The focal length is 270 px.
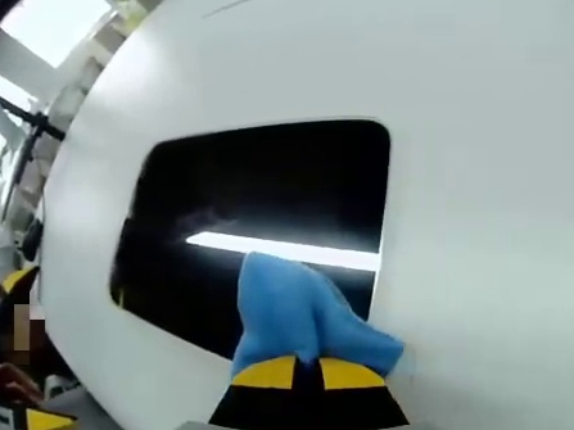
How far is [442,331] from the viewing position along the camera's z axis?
0.109 metres

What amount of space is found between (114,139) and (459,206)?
0.406 m

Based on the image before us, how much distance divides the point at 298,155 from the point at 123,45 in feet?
2.746

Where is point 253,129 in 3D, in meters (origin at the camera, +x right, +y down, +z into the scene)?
(-0.025, -0.065, 0.195)

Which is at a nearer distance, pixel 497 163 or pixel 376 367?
pixel 376 367

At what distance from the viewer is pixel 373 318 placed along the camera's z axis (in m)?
0.126

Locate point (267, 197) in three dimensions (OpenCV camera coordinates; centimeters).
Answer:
(-1.2, -1.1, 16.9)

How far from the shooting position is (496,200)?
0.384ft

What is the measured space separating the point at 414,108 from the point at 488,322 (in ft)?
0.450

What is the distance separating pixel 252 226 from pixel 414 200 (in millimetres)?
97

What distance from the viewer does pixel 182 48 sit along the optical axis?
340mm

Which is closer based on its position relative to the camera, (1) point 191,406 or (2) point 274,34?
(1) point 191,406

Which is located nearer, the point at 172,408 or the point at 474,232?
the point at 474,232

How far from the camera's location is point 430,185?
0.446 ft

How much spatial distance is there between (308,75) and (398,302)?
0.598 feet

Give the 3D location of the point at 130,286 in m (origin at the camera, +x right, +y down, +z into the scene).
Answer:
(-0.136, 0.059, 0.200)

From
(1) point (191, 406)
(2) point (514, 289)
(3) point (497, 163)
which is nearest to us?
(2) point (514, 289)

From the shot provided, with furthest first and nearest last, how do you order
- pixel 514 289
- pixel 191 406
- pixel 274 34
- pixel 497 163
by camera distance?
pixel 274 34 > pixel 191 406 > pixel 497 163 > pixel 514 289

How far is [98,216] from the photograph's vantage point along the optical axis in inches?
10.73

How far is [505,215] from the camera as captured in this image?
11.3 centimetres

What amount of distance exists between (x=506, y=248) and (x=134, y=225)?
281mm

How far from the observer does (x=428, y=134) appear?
14.6cm

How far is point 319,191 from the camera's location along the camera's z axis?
0.510 feet
